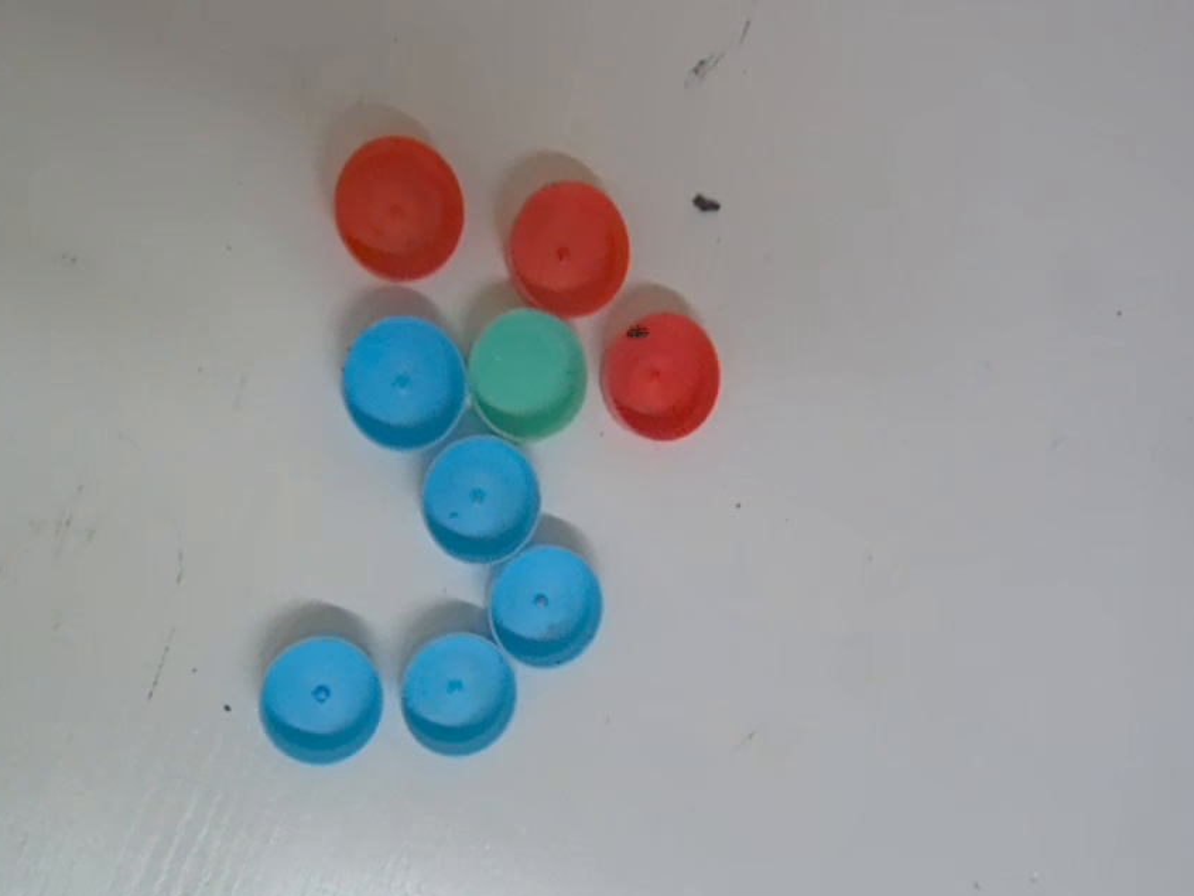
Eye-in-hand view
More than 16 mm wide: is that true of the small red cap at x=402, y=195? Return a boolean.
true
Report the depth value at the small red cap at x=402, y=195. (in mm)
roughly 196 mm
